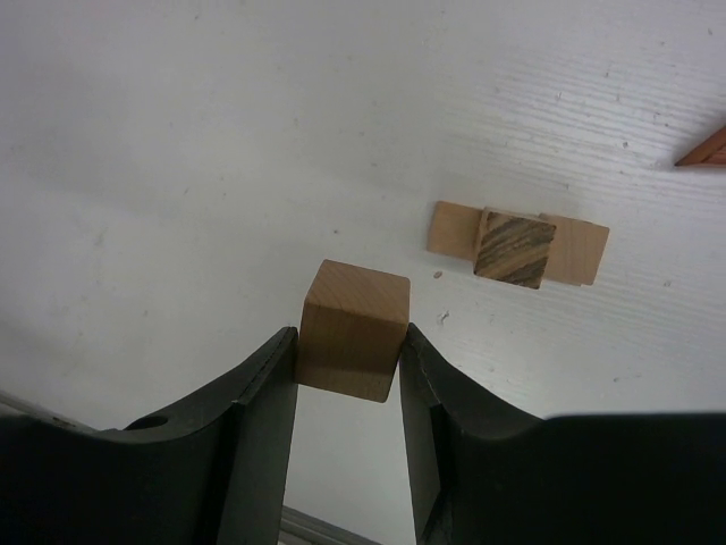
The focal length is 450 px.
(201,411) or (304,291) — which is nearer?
(201,411)

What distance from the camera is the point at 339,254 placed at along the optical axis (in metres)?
0.293

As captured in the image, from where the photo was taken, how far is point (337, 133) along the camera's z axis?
27.8 cm

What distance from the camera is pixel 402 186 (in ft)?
0.904

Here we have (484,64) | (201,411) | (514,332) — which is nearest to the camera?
(201,411)

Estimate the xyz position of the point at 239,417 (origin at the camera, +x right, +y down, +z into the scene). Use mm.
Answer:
(-21, 24, 76)

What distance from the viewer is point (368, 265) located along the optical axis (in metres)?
0.290

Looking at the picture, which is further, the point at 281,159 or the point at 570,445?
the point at 281,159

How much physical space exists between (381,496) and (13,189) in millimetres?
365

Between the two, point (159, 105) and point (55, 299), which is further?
point (55, 299)

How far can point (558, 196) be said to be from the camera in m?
0.256

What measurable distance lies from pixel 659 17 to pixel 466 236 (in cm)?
14.8

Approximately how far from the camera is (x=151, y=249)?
0.326 meters

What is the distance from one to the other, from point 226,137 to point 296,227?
0.248ft

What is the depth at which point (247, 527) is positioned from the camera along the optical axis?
8.1 centimetres

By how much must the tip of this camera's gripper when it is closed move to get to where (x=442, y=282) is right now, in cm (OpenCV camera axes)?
(5.4, -1.5, 13.2)

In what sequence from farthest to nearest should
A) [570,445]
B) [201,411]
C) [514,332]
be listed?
[514,332] → [201,411] → [570,445]

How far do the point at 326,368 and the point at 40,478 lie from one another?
94 mm

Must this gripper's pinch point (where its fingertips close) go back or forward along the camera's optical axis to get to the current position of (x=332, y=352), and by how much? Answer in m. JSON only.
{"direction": "back", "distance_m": 0.025}

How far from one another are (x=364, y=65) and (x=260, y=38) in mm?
70

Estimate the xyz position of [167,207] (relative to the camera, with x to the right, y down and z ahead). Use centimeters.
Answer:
(-14.0, -4.9, 31.6)

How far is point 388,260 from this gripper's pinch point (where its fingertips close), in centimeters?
14.2

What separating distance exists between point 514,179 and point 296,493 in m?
0.271

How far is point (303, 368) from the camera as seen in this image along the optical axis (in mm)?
130

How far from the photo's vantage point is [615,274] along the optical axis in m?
0.257

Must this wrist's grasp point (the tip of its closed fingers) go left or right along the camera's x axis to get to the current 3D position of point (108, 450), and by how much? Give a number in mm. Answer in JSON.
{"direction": "left", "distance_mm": 19}

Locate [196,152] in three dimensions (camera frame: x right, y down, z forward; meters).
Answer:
(-0.114, -0.083, 0.303)
